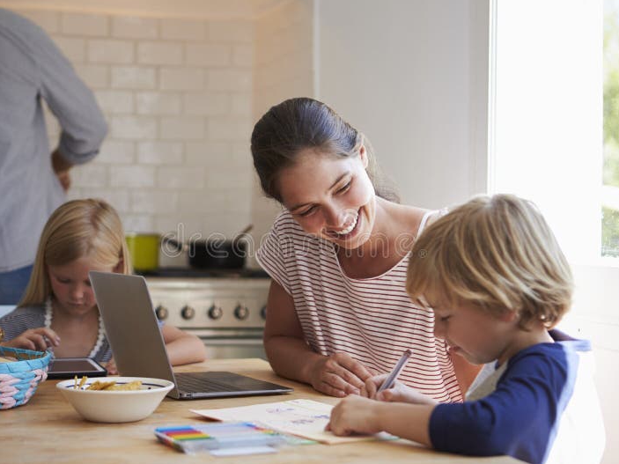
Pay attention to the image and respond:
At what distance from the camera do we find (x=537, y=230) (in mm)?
1403

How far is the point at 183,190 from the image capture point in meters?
4.45

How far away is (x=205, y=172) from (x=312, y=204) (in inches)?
105

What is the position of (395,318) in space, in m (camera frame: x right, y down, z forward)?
(0.20, 0.20, 2.02)

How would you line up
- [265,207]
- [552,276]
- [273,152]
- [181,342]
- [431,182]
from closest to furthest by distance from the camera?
[552,276] → [273,152] → [181,342] → [431,182] → [265,207]

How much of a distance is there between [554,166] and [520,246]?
1173 mm

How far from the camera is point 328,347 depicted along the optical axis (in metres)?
2.13

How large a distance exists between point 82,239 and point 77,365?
0.42 meters

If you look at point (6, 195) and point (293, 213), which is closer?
point (293, 213)

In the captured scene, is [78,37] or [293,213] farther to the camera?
[78,37]

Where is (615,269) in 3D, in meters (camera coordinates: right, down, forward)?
(0.76, 0.09, 2.13)

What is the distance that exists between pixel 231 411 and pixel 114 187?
3026 mm

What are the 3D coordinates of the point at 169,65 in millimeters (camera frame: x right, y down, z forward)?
(-725, -862, 4422)

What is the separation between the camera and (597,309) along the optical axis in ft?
7.16

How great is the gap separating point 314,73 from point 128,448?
8.53ft

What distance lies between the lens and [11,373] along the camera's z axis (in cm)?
156

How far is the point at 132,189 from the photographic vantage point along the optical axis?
4.39 metres

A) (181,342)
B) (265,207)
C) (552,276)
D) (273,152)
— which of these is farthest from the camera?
(265,207)

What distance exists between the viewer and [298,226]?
2213 millimetres

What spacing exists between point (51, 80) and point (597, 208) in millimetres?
1870

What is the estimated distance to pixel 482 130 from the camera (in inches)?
101

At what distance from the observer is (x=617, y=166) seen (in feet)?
7.42

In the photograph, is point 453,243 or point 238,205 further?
point 238,205
